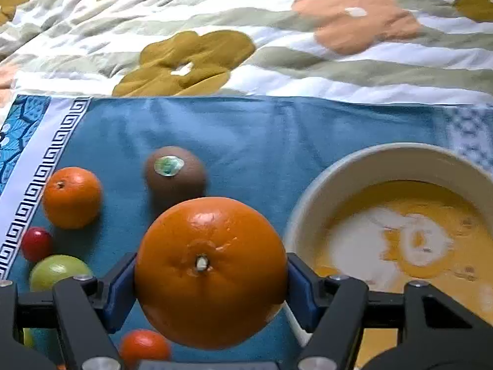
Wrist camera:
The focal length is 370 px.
### Reading the photo row by row from the top, which of the orange seen at (212,262) or the brown kiwi seen at (176,178) would you reach first?
the brown kiwi

### Of the two sideways gaps around the whole bowl seen at (393,162), is the gap to the left border the larger one?
yes

### If a horizontal line sweeps down the photo from its top edge, which would it touch first, the brown kiwi seen at (176,178) or the orange seen at (212,262)?
the brown kiwi

